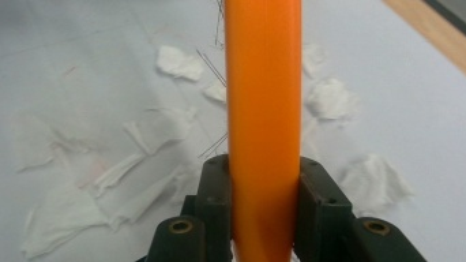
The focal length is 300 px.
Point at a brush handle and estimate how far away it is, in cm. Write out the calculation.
Position in the image: (263, 128)
Edge pixels: (229, 163), (299, 163)
Size in the image = 299 - 229 = 70 px
Real size ≈ 2.1 cm
Depth = focal length * real size / size in the image = 300 * 2.1 / 70 = 9.0 cm
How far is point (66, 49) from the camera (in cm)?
27.9
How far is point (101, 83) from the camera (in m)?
0.265
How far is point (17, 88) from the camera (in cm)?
25.2
